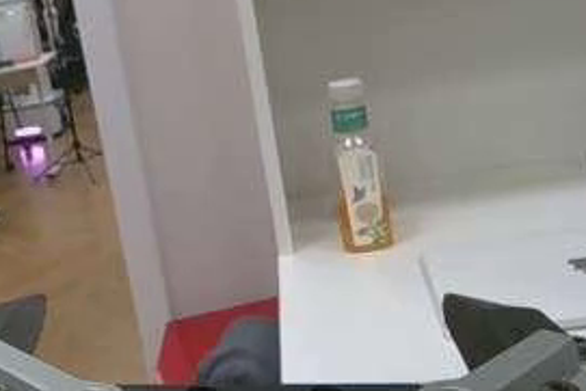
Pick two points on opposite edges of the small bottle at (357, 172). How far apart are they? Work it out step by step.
Physical span ≈ 20.4 cm
Edges: (345, 81), (369, 252)
Span in the image = √((369 - 345)² + (252 - 81)²) = 173 px
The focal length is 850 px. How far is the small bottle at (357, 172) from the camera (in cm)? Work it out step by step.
Depth = focal length × physical span / span in the image = 850 × 20.4 / 173 = 100.2 cm
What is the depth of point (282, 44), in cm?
122.4
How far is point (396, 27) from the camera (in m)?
1.21
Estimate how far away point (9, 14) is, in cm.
503.7
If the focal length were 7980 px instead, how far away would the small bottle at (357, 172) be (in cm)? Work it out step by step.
Depth = focal length × physical span / span in the image = 7980 × 20.4 / 173 = 941.0 cm
